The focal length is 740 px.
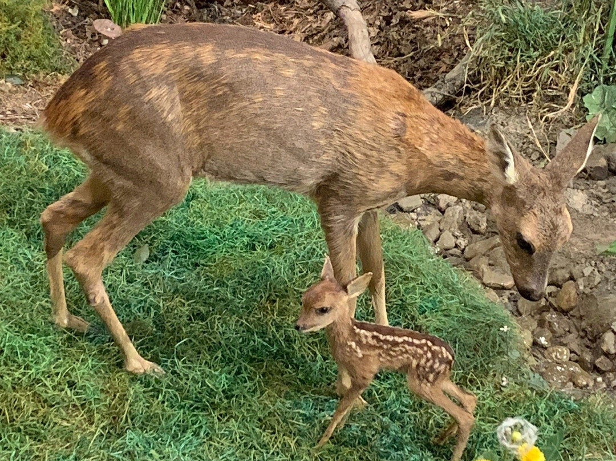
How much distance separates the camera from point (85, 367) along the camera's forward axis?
136 inches

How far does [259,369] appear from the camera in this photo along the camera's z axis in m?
3.59

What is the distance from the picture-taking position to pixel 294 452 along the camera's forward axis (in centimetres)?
321

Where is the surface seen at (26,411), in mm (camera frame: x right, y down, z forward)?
(-1225, 788, 3213)

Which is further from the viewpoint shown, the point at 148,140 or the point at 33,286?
the point at 33,286

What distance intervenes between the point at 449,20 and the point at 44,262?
3702 millimetres

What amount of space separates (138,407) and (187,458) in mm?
363

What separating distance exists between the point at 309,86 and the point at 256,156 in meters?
0.37

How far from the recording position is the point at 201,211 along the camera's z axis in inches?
176

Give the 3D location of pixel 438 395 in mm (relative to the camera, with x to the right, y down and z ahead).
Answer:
(532, 674, 3014)

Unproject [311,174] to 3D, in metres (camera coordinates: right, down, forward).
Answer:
(0.01, -0.25, 3.26)

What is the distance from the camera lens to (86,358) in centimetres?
351

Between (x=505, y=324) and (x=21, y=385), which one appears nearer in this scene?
(x=21, y=385)

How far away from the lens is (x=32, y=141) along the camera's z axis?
4719 millimetres

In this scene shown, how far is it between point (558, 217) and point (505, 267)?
1394mm

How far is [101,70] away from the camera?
3033 millimetres

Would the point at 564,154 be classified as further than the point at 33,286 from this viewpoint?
No

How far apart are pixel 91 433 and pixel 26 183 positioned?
71.4 inches

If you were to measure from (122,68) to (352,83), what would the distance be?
97cm

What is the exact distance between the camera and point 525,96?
534cm

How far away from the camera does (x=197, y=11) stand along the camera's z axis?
651 cm
